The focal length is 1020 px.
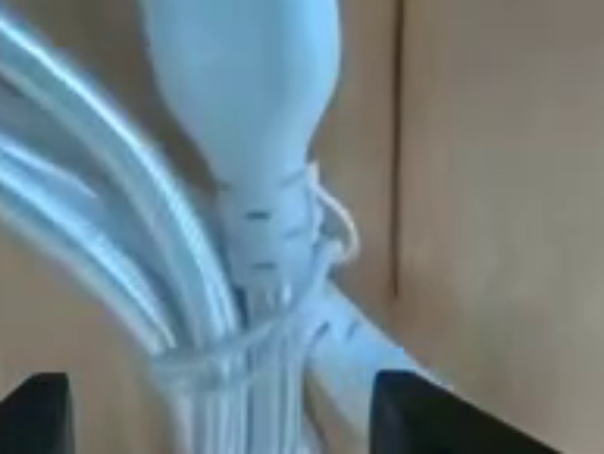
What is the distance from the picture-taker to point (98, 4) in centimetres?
11.0

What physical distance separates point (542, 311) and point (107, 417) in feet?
0.195

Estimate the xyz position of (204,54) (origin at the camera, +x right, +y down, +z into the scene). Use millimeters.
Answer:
(-10, -17, 100)

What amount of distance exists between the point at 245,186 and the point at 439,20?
2.8 centimetres

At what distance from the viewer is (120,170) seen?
106 mm

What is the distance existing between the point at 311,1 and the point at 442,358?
0.187ft

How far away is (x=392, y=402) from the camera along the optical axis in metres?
0.108

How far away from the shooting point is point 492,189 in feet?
0.409

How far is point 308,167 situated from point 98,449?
5.7 centimetres

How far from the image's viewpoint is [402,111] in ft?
0.390

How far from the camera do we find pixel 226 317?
113mm

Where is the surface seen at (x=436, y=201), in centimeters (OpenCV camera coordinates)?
(1.5, -0.3, 12.5)

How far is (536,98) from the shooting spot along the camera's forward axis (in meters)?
0.119

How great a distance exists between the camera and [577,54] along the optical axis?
0.382ft
